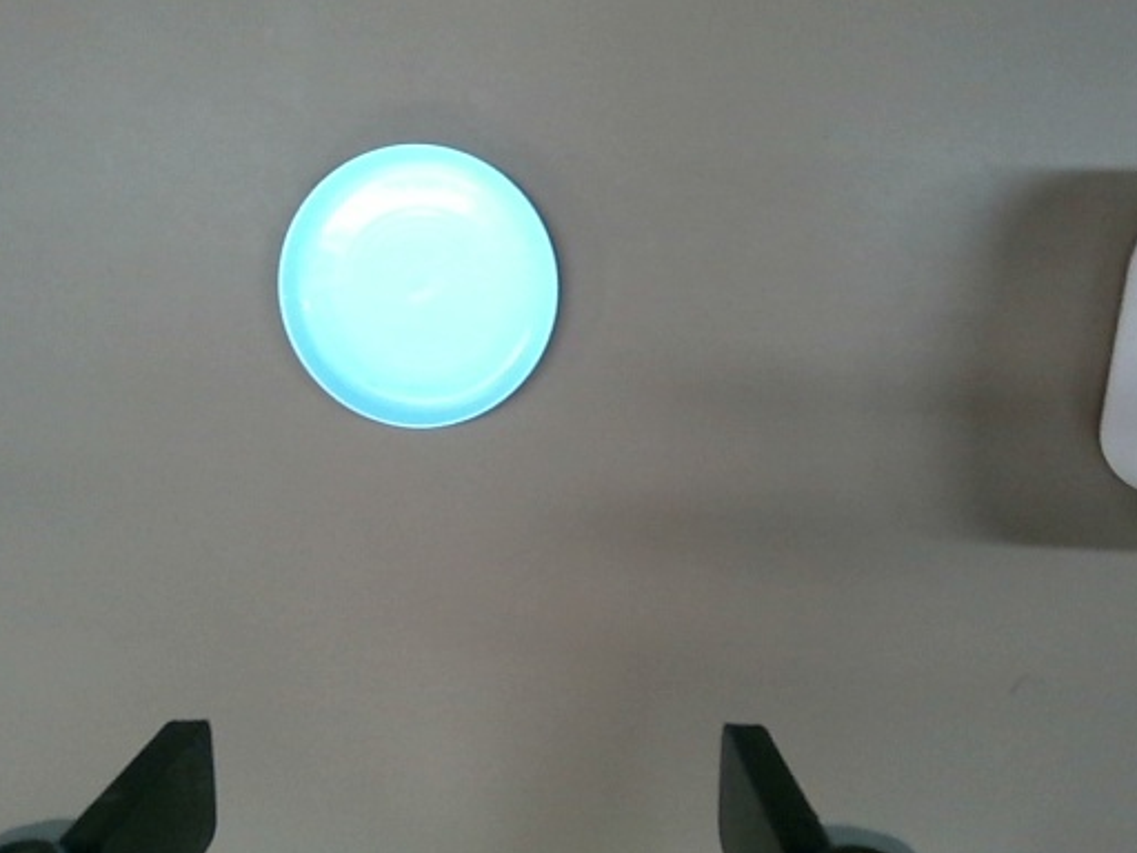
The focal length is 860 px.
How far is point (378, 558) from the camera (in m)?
0.630
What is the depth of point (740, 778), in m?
0.136
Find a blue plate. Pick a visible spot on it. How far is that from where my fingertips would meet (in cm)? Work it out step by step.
Where the fingertips would meet: at (466, 772), depth: about 16.4 cm
Blue plate: at (420, 287), depth: about 58.3 cm
Ahead = object depth - fingertip depth = 58.3 - 16.4 = 41.9 cm
Right of the fingertips: about -5.7 cm
Down from the fingertips: about -17.0 cm
Straight-line distance = sqrt(ahead^2 + right^2 + down^2) = sqrt(41.9^2 + (-5.7)^2 + (-17.0)^2) = 45.6 cm
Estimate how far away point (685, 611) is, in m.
0.630
